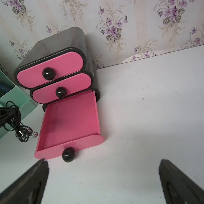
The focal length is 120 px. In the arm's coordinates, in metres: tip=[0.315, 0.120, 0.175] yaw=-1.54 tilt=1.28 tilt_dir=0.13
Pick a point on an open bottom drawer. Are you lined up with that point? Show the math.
Open bottom drawer: pixel (71, 120)
Spot straight below the gripper: (130, 200)
Error right in the picture ~ -0.150 m
Error up in the picture ~ 0.186 m
Picture right, in the arm's axes = (cos(yaw), sin(yaw)) = (cos(-1.54), sin(-1.54)) = (0.031, -1.000)
Picture up, in the arm's axes = (-sin(yaw), cos(yaw)) = (1.000, 0.031)
Move = error right * picture right + error up * picture up = -0.150 * (0.031, -1.000) + 0.186 * (1.000, 0.031) = (0.181, 0.156) m
Target = tip + move = (0.315, 0.120) + (0.181, 0.156) = (0.496, 0.276) m
Length of the move = sqrt(0.181**2 + 0.156**2) = 0.239 m
Lined up (within 0.02 m)? 0.239 >= 0.02, so no
